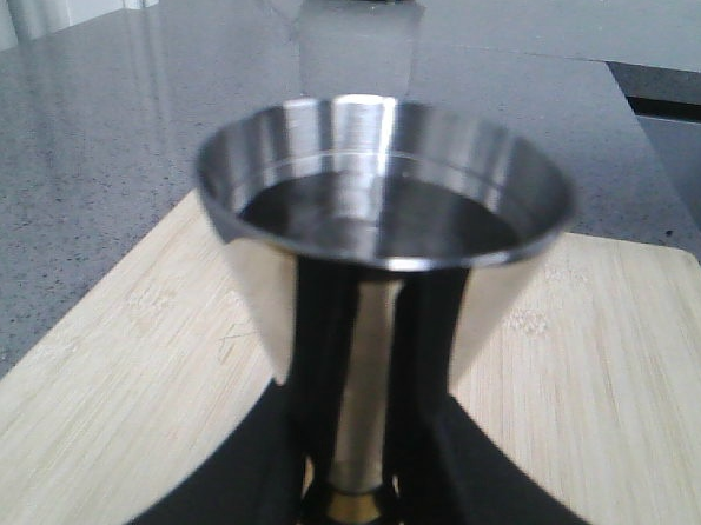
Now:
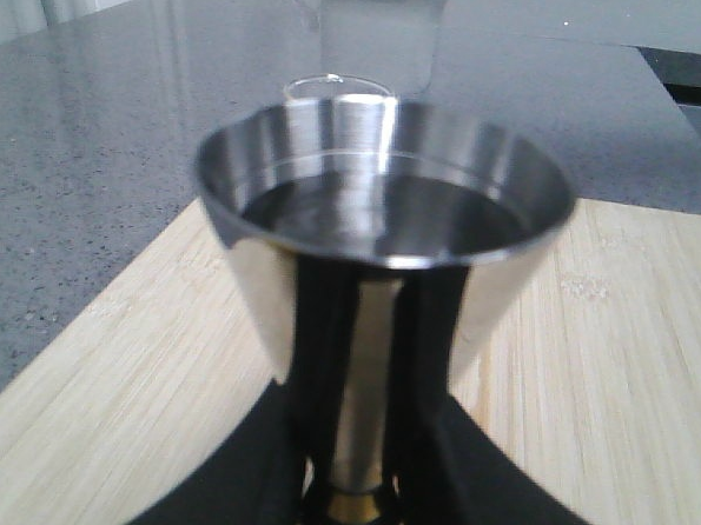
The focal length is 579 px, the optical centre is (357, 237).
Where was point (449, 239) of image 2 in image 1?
moved
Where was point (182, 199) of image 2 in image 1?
[139, 229]
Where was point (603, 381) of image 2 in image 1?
[532, 420]
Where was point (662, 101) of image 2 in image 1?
[625, 120]
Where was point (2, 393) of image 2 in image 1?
out of view
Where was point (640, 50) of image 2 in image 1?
[609, 64]
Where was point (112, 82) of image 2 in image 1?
[80, 103]
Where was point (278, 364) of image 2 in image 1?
on the gripper
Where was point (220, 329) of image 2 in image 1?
[163, 370]
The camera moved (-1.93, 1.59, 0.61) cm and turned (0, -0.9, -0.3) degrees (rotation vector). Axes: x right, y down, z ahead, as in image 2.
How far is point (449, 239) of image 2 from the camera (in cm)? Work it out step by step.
Match in image 1: it moved, so can't triangulate
Depth by eye ≈ 9.1 cm
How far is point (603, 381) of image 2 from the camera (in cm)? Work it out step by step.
Match in image 1: (532, 420)
Lens distortion: small
Corrected for the turn = (532, 420) rotated by (0, 0.9, 0.3) degrees = (541, 422)
Parallax in x = 541 - 603 = -62 px
Pixels from centre = 541 - 357 = 184 px
Depth = (focal length · move right - pixels from centre · move ahead) / parallax = (579 · (-1.93) - 184 · 0.61) / (-62) = (-1117.47 - 112.24) / (-62) = -1229.71 / (-62) = 19.8 cm
